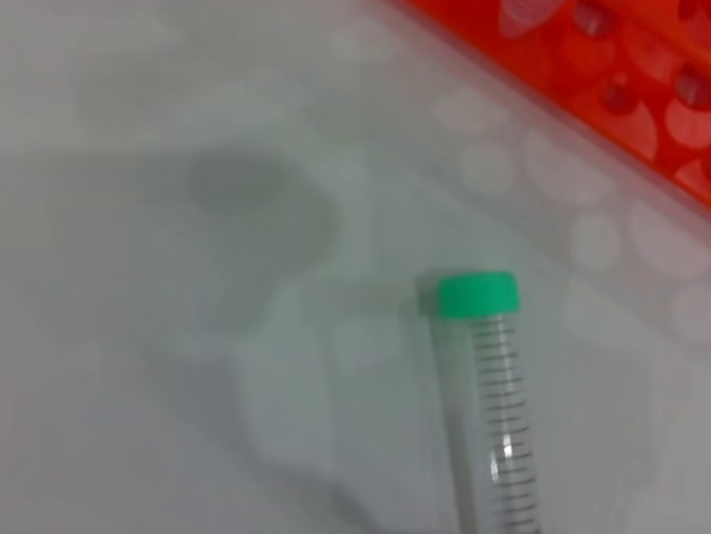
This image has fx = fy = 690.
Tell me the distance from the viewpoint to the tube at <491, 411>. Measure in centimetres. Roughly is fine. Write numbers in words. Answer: twenty centimetres
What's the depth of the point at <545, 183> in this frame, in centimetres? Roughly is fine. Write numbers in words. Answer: twenty-one centimetres
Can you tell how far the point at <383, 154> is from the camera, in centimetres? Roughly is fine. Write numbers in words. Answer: twenty centimetres
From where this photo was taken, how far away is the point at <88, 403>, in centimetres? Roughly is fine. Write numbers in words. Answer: eighteen centimetres
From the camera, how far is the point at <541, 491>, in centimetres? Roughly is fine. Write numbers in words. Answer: nineteen centimetres
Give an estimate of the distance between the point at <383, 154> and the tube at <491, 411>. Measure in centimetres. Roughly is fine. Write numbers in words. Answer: eight centimetres
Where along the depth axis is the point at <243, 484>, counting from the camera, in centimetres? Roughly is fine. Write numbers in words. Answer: eighteen centimetres
